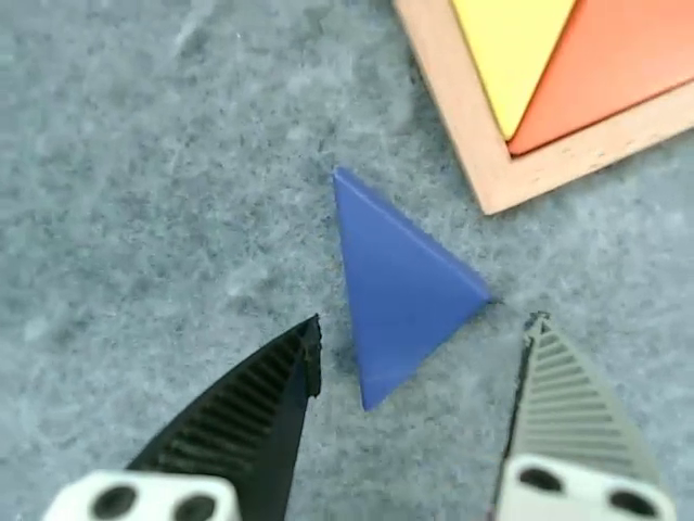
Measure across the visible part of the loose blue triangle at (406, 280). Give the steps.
True size ≈ 3.3 cm
Endpoints: (346, 289), (475, 271)
Size in pixels = √((475 − 346)² + (289 − 271)²) = 130 px
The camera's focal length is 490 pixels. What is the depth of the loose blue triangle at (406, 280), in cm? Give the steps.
Distance from the camera = focal length × true size / size in pixels = 490 × 3.3 / 130 = 12.4 cm
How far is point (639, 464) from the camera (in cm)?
7.6
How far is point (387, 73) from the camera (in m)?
0.11
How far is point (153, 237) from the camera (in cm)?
12.4
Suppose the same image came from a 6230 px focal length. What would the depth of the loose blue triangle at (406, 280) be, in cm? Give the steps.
Distance from the camera = focal length × true size / size in pixels = 6230 × 3.3 / 130 = 158.1 cm
